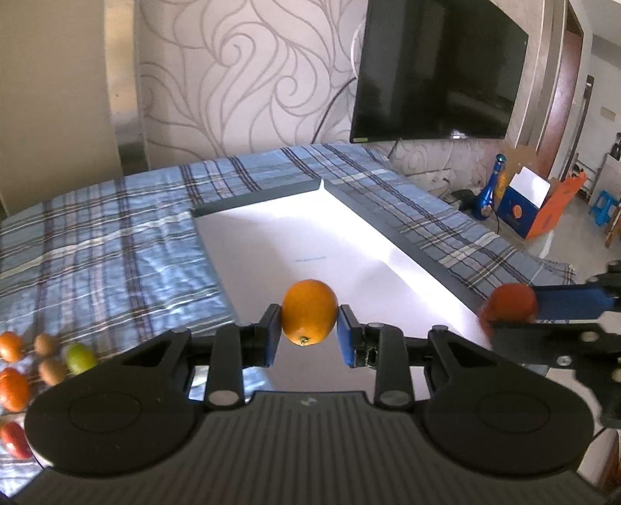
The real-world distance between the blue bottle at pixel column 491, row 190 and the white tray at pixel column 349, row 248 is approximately 110 centimeters.
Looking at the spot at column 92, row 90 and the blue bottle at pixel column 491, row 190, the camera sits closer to the spot at column 92, row 90.
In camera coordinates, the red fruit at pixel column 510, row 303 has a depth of 11 centimeters.
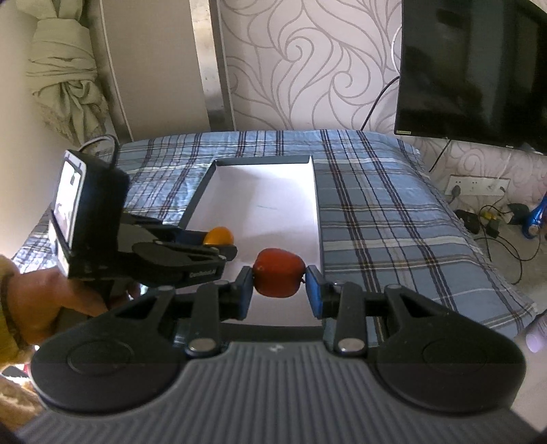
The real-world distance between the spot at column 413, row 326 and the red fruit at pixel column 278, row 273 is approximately 9 centimeters.
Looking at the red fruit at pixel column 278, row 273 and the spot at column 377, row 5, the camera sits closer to the red fruit at pixel column 278, row 273.
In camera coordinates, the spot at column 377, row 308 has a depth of 8 centimeters.
